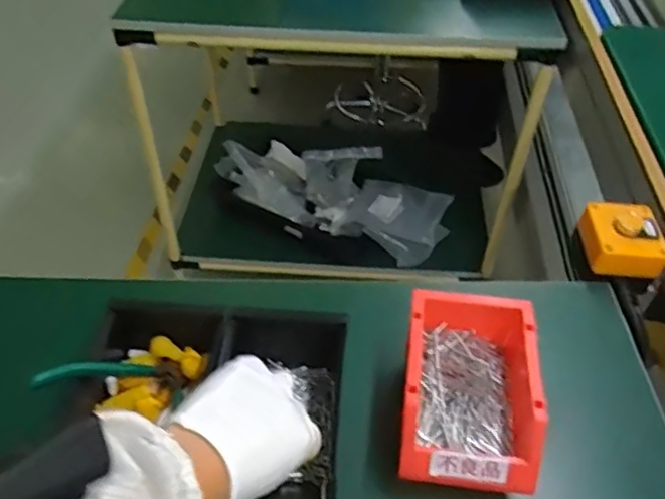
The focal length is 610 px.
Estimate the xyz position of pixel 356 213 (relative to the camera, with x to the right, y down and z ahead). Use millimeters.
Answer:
(65, -97, 1637)

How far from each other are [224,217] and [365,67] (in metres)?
0.885

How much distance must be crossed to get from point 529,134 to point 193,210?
939 millimetres

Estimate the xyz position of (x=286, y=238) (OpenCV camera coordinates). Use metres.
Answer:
(-0.125, -0.029, 1.639)

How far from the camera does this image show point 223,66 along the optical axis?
2.597 meters

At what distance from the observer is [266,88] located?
8.140ft

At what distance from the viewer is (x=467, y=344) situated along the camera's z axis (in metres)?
0.560

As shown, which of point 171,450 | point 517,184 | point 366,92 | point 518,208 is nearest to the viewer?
point 171,450

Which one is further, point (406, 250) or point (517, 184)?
point (406, 250)

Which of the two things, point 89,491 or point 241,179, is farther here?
point 241,179

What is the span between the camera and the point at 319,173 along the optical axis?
5.179 feet

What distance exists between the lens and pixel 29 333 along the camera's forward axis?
64.3 centimetres

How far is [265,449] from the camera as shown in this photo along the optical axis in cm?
39.1

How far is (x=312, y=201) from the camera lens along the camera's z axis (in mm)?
1630

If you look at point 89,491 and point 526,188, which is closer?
point 89,491

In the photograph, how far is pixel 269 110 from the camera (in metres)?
2.536

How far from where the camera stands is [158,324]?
1.779 feet

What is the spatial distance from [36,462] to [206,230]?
1443 millimetres

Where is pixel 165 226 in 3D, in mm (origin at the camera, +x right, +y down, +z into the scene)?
(-426, -58, 1544)

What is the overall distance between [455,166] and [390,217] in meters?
0.402

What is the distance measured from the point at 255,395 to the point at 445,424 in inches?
7.01

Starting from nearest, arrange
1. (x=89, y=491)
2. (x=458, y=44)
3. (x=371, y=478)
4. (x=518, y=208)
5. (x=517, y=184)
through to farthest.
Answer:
(x=89, y=491)
(x=371, y=478)
(x=458, y=44)
(x=517, y=184)
(x=518, y=208)

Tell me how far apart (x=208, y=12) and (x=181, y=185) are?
2.149ft
